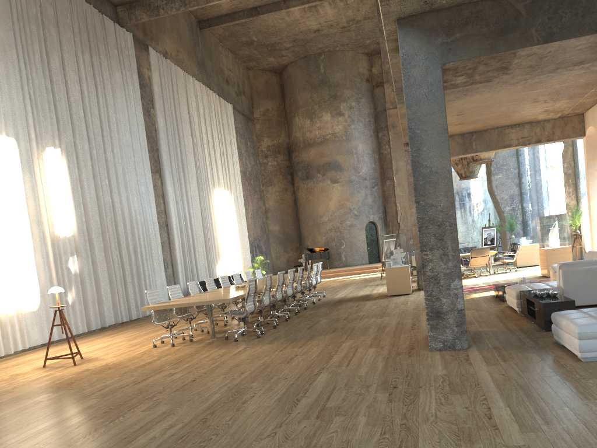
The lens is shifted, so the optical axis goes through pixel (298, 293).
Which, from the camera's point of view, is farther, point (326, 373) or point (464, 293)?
point (464, 293)

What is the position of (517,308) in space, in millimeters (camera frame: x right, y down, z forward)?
(3440, 235, 8051)

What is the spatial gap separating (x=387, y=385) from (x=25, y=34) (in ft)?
37.9

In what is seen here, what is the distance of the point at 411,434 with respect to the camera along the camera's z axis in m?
3.58

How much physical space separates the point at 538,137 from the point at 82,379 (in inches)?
456

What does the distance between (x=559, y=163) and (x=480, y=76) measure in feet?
114

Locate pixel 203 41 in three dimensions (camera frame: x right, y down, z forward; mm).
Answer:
(-4078, -10783, 21919)

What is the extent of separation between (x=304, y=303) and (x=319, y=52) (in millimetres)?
19233

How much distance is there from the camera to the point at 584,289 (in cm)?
778

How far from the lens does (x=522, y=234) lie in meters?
18.8

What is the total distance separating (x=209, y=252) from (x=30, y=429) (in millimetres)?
15246

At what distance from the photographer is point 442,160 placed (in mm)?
5872

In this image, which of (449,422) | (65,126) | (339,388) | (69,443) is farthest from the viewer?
(65,126)

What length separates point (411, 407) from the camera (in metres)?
4.15

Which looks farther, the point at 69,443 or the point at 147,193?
the point at 147,193

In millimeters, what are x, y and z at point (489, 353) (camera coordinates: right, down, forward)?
(2104, 666, 5646)

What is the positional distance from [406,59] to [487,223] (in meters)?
22.4

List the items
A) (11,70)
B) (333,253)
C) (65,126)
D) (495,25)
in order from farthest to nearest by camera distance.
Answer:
(333,253), (65,126), (11,70), (495,25)

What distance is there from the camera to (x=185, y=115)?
1910 cm

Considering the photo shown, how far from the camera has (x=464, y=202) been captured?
25929mm

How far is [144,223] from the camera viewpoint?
15415 millimetres

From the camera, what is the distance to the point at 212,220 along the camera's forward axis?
20.4m
